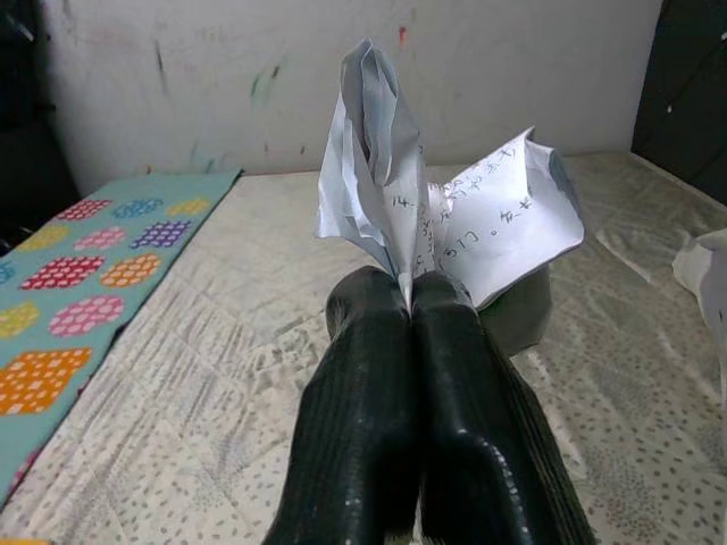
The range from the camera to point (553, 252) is 113 mm.
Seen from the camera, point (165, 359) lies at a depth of 730 mm.
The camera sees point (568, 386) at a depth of 627 mm.
